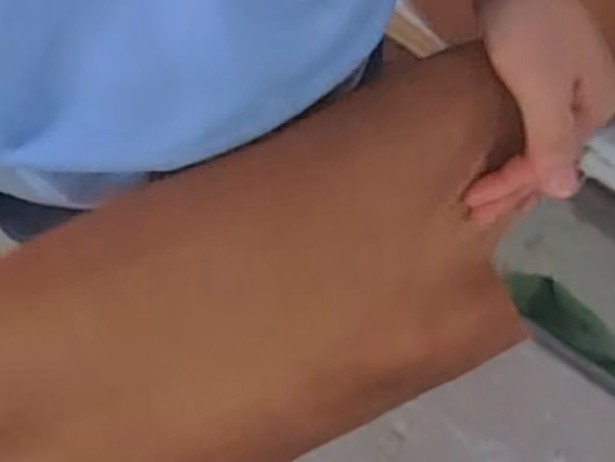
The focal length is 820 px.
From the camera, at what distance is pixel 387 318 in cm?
55.2

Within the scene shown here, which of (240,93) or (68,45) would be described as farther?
(240,93)

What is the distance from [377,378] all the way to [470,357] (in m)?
0.067

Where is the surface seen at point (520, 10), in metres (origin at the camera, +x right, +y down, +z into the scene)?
(0.110, -0.116, 0.450)

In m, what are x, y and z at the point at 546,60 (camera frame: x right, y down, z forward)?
(0.122, -0.089, 0.449)

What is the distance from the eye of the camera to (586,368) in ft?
2.029

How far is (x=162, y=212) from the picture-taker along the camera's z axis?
41.9 centimetres

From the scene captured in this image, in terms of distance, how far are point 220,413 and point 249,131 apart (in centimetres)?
21.4

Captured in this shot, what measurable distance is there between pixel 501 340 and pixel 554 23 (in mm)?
235

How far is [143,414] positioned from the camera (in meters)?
0.520

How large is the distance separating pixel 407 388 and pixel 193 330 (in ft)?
0.568

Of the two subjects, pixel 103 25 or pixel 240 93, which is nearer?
pixel 103 25

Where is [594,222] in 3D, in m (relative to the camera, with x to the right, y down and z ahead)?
(0.484, -0.015, 1.503)

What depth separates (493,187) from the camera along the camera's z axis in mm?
515

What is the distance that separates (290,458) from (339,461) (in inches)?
1.30

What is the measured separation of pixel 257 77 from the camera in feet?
1.214

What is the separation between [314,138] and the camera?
17.05 inches

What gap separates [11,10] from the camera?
26.6 cm

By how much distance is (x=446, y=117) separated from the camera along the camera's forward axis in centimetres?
44.8

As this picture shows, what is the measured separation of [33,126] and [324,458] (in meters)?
0.319
